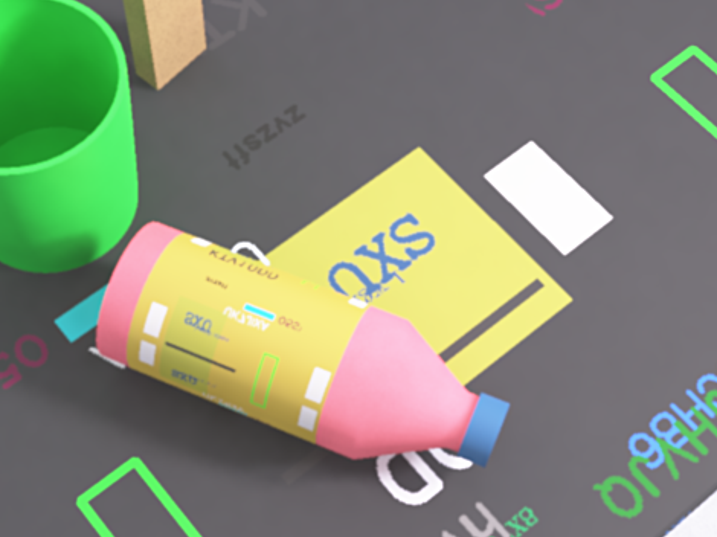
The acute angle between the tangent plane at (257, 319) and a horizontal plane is 8 degrees.
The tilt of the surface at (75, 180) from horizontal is 87 degrees.
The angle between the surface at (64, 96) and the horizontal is 87 degrees.
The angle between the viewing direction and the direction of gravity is 28 degrees.
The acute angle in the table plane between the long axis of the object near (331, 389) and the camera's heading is 72 degrees.
